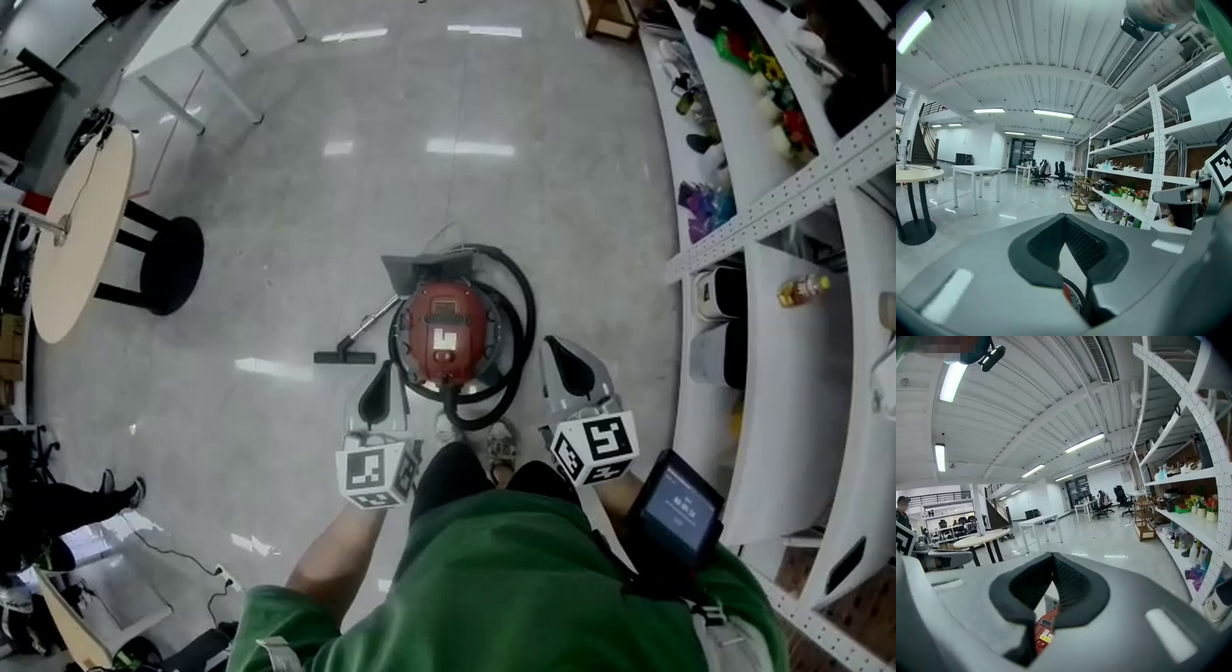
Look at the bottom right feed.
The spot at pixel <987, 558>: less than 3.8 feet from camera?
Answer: No.
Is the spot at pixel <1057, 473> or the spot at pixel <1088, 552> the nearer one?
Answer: The spot at pixel <1088, 552>.
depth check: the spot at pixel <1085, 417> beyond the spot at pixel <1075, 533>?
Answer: No.
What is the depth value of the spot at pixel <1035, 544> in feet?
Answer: 8.6 feet.
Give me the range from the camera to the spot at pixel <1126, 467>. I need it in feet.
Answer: 15.3 feet.
